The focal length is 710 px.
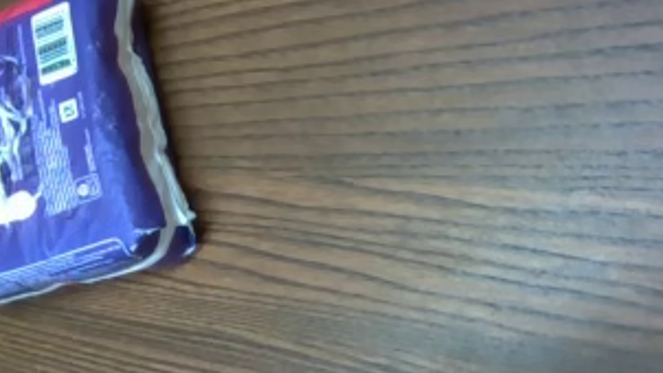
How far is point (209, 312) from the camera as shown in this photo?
311 mm

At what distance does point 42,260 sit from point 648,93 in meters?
0.234

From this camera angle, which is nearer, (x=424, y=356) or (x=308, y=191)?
(x=424, y=356)

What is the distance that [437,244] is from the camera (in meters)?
0.286

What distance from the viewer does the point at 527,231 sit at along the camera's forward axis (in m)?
0.277

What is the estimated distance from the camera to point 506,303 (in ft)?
0.904

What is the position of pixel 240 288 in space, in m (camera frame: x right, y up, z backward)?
(-0.040, -0.045, -0.309)

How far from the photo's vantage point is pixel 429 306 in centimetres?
28.3

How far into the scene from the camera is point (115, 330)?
32.5cm

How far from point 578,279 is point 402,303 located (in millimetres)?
63

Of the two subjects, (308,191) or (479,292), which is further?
(308,191)

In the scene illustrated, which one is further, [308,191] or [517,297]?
[308,191]

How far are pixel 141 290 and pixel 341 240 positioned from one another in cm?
9.9

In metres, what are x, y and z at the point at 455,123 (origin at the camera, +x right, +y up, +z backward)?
(0.046, 0.023, -0.292)

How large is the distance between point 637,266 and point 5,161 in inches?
9.69

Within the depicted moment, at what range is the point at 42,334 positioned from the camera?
0.338 metres

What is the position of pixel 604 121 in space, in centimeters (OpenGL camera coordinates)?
(9.5, 2.2, -27.6)

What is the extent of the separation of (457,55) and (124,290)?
17.9 centimetres

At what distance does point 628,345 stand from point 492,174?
0.250 ft

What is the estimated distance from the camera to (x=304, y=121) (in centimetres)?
31.1

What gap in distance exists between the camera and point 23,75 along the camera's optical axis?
0.953 ft
